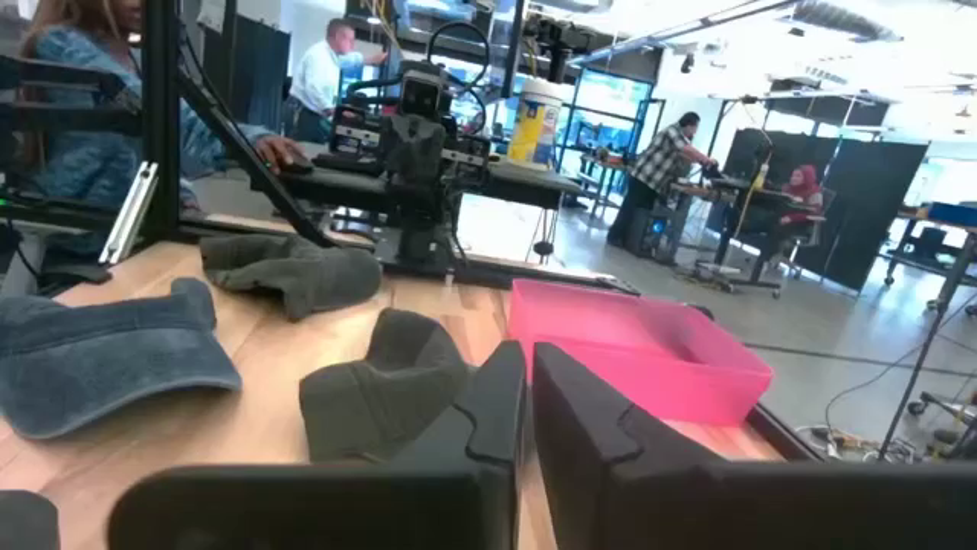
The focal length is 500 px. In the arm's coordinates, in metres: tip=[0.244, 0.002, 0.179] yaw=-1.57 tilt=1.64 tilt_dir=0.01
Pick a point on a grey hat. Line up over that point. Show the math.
Grey hat: pixel (371, 399)
Where the gripper would land: below the image
Offset right in the image ≈ -0.064 m
Offset up in the image ≈ 0.223 m
Image right, in the arm's axes = (cos(yaw), sin(yaw)) = (cos(-1.57), sin(-1.57)) = (0.001, -1.000)
Image up, in the arm's axes = (-sin(yaw), cos(yaw)) = (1.000, 0.001)
Move = offset right × image right + offset up × image up = -0.064 × (0.001, -1.000) + 0.223 × (1.000, 0.001) = (0.223, 0.064) m
New position = tip + move = (0.244, 0.002) + (0.223, 0.064) = (0.467, 0.066) m
Length of the move = √(0.223² + 0.064²) = 0.232 m
Lined up to begin with (within 0.02 m)? 0.232 ≥ 0.02, so no
